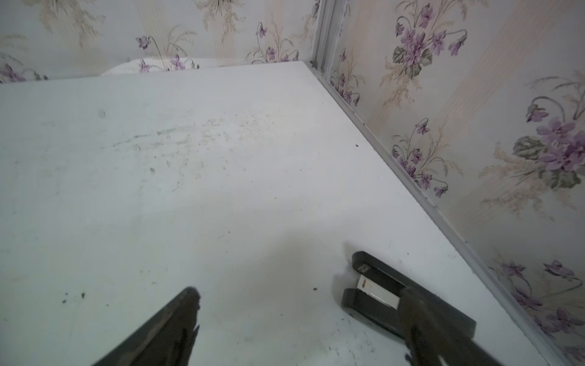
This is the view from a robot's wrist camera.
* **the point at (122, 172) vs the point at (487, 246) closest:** point at (122, 172)
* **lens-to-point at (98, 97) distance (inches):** 12.0
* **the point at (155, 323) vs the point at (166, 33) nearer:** point at (155, 323)
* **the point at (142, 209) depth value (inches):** 8.4
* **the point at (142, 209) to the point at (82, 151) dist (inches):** 4.7
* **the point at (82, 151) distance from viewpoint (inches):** 9.7
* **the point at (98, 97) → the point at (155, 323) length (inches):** 14.8
